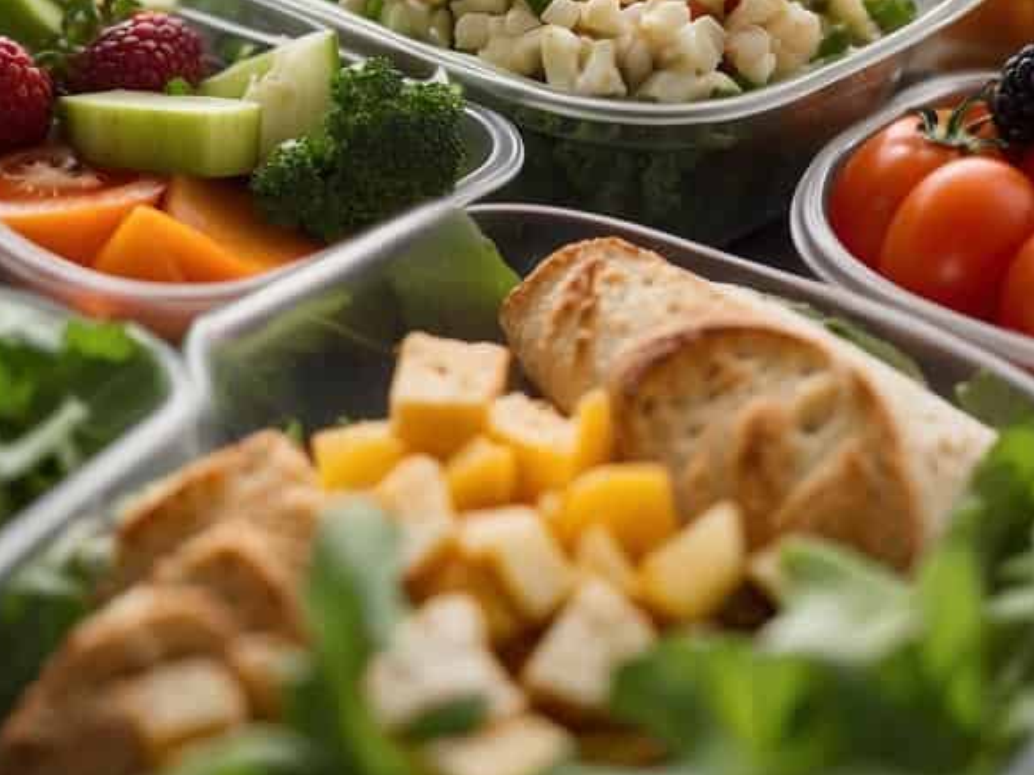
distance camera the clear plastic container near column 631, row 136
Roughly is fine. 22 in
